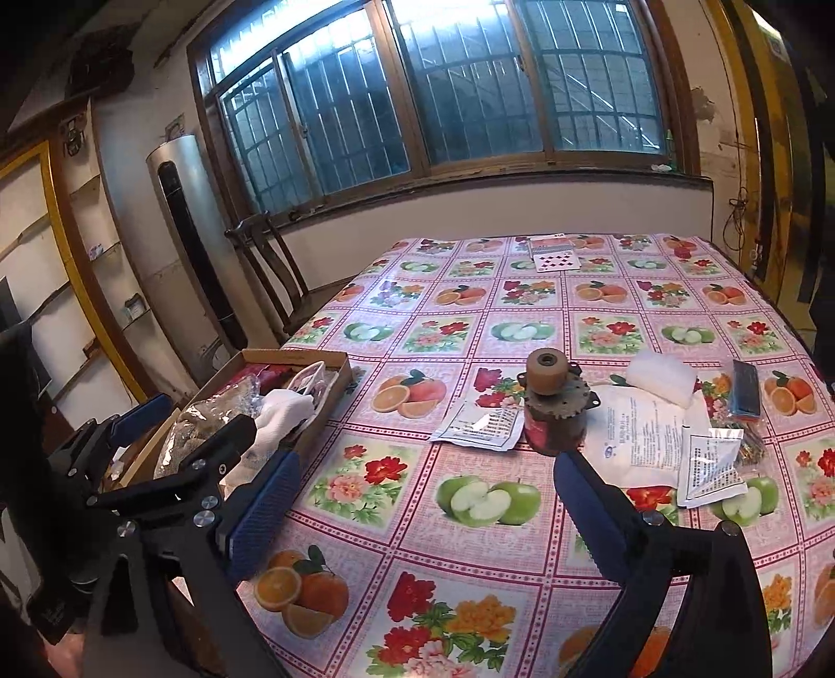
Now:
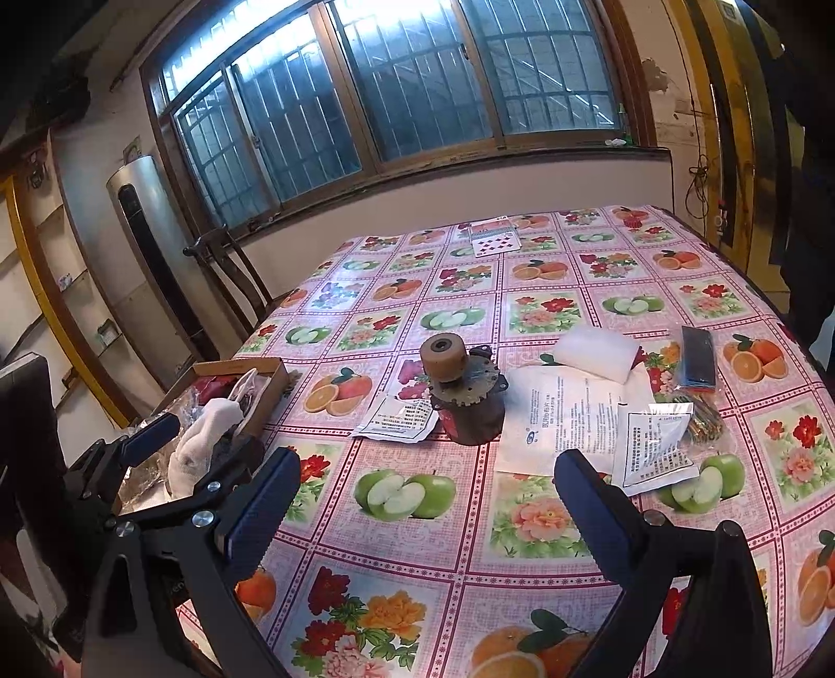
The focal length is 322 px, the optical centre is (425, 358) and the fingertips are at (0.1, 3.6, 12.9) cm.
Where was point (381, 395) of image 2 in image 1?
[459, 400]
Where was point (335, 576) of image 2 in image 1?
[418, 582]
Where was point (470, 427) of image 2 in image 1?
[553, 439]
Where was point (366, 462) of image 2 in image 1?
[447, 467]
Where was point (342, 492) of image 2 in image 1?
[423, 496]
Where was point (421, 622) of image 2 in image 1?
[511, 624]
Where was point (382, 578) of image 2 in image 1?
[470, 583]
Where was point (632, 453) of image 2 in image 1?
[693, 471]
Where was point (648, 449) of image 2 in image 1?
[707, 467]
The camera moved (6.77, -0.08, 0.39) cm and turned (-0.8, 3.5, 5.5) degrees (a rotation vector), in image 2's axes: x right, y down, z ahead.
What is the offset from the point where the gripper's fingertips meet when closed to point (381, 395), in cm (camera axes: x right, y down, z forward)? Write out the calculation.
Match in image 1: (459, 400)
Lens distortion: small
Corrected for the turn = (459, 400) rotated by (0.8, -3.5, -5.5) degrees = (443, 393)
Shift in x = 443 - 381 = 62 px
Pixels from centre = 443 - 425 = 18 px
Depth = (focal length * move right - pixels from centre * move ahead) / shift = (322 * 6.77 - 18 * 0.39) / 62 = (2179.94 - 7.02) / 62 = 2172.92 / 62 = 35.0 cm
Right of the camera = (x - centre x) * depth / focal length = (381 - 425) * 35.0 / 322 = -4.8 cm
Down from the camera = (y - centre y) * depth / focal length = (395 - 358) * 35.0 / 322 = 4.0 cm
From the fingertips = (right, down, depth) - fingertips = (-4.8, 4.0, 35.0) - (0.1, 3.6, 12.9) = (-4.9, 0.4, 22.1) cm
Between the fingers? no
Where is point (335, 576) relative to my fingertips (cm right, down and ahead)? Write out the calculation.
Match in image 1: (418, 582)
Lens distortion: too large to triangulate
Depth by eye: about 19.7 cm
Right of the camera: about -6.9 cm
Down from the camera: about 16.7 cm
From the fingertips = (right, down, depth) - fingertips = (-6.9, 16.7, 19.7) - (0.1, 3.6, 12.9) = (-7.0, 13.1, 6.8) cm
Between the fingers? no
